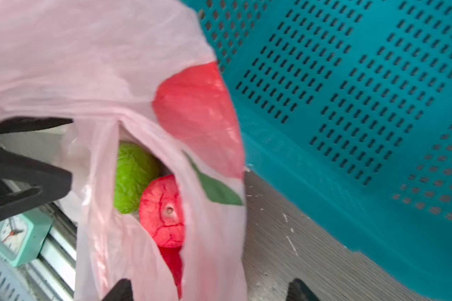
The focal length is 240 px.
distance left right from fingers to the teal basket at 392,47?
0.16 m to the right
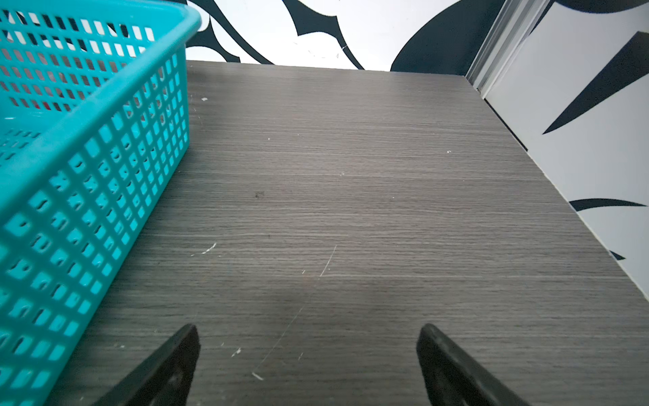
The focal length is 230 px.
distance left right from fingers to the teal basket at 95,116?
0.10 m to the left
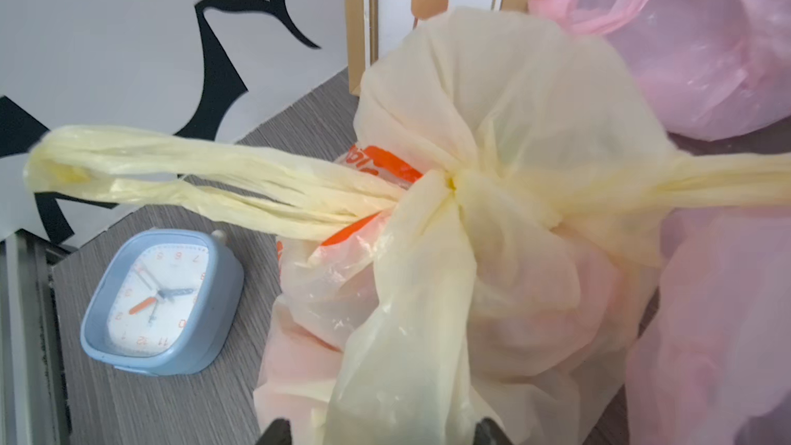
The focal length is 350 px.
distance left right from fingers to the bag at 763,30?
0.17 m to the right
